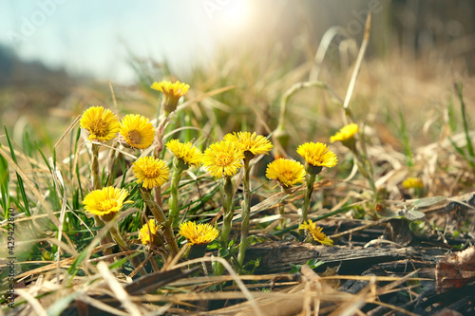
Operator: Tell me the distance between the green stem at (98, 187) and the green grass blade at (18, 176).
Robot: around 63 millimeters
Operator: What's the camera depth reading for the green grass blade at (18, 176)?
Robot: around 353 millimeters
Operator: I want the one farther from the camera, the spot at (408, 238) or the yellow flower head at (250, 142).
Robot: the spot at (408, 238)
